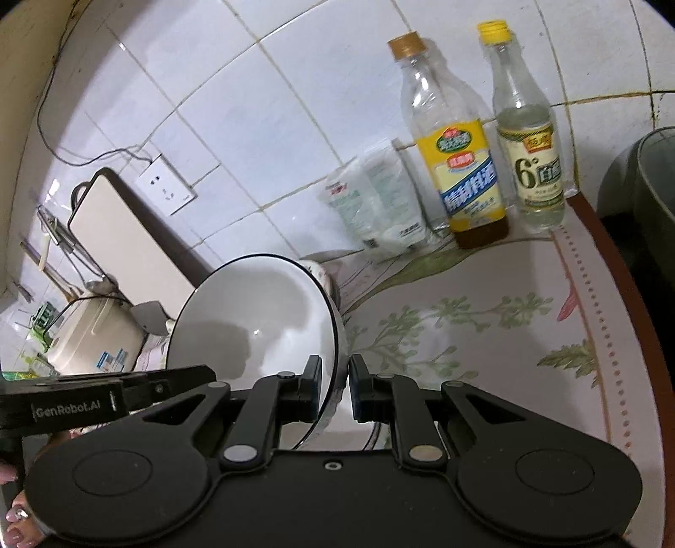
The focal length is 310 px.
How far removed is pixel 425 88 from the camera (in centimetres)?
25.1

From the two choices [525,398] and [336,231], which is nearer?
[525,398]

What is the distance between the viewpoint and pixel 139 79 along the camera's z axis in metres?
0.302

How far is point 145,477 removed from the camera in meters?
0.042

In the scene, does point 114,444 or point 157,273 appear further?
point 157,273

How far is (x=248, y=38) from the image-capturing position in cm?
26.5

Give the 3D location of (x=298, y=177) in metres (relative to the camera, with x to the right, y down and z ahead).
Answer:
(-0.048, -0.158, 0.410)

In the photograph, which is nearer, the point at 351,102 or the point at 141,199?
the point at 351,102

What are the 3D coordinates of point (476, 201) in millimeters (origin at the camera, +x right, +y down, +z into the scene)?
(160, -102, 314)

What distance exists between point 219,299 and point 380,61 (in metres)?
0.298

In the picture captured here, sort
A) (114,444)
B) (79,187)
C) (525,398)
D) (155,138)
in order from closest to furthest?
(114,444)
(525,398)
(155,138)
(79,187)

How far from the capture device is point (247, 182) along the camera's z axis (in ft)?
1.403

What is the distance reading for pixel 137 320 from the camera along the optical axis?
0.694 meters

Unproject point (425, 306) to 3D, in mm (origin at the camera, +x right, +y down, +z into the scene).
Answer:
(105, 15, 347)

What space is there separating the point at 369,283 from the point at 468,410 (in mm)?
351

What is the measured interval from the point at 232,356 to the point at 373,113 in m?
0.305

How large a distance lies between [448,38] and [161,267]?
23.27 inches

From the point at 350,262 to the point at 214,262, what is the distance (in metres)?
0.275

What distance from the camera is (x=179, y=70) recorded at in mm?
296

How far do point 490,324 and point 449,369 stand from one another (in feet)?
0.204

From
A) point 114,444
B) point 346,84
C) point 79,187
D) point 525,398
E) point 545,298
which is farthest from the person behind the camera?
point 79,187

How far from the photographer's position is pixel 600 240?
258 mm

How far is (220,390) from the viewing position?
0.275 feet
